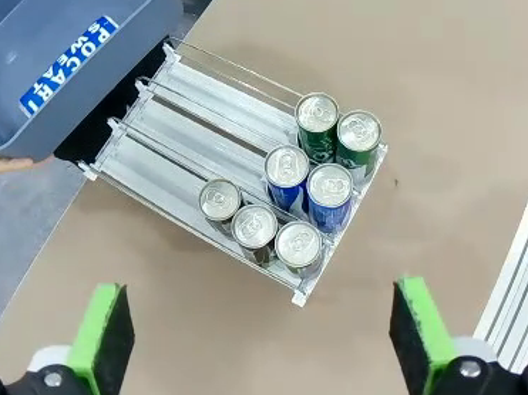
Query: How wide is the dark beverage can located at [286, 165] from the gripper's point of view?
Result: 4.5 cm
